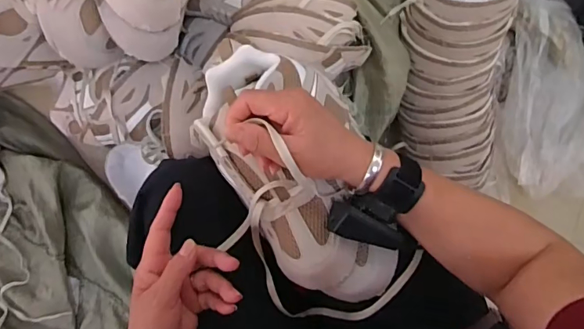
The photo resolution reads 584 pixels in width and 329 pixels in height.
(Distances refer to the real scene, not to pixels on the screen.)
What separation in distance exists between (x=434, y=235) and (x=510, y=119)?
1.807 ft

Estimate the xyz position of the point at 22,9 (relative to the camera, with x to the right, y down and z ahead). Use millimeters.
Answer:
(-302, -173, 502)

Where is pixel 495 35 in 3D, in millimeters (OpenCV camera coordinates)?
(307, -195, 677)

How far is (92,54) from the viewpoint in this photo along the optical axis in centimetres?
53.3

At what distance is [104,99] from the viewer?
23.36 inches

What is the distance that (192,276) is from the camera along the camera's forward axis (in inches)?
17.11

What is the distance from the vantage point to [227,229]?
0.46m

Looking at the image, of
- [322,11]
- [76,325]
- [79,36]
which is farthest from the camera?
[76,325]

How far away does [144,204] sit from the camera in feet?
1.50

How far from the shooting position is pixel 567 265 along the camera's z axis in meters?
0.37

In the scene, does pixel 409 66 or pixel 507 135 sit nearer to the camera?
pixel 409 66

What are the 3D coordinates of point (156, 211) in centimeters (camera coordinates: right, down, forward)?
(-13.1, 4.5, 43.3)

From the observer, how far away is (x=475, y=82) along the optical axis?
731 mm

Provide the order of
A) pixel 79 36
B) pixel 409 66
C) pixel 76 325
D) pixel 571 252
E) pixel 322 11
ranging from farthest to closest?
1. pixel 76 325
2. pixel 409 66
3. pixel 322 11
4. pixel 79 36
5. pixel 571 252

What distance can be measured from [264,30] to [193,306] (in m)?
0.34

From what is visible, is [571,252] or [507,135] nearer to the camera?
[571,252]

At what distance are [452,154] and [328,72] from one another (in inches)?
11.45

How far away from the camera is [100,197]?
2.672 feet

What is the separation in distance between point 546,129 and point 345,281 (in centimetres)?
62.7

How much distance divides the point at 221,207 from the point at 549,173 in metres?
0.70

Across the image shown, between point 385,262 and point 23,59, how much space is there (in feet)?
1.52

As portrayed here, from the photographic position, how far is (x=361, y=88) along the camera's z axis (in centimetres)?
72.8

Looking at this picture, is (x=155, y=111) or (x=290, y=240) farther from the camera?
(x=155, y=111)
